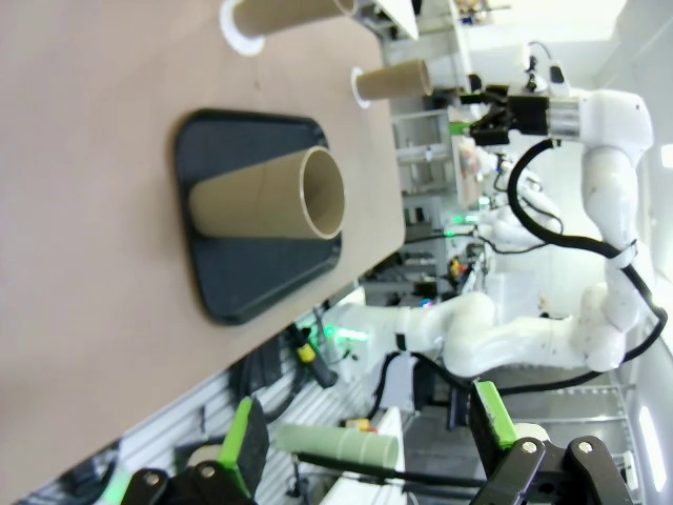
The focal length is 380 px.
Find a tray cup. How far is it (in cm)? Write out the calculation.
Position in the image: (269, 195)
Edges: (266, 161), (266, 238)
Apparent size = 238 − 161 = 77 px
Real size ≈ 7.4 cm
Depth = focal length × real size / apparent size = 380 × 7.4 / 77 = 36.5 cm
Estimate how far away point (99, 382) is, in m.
0.29
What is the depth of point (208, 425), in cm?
59.4
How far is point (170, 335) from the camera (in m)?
0.38
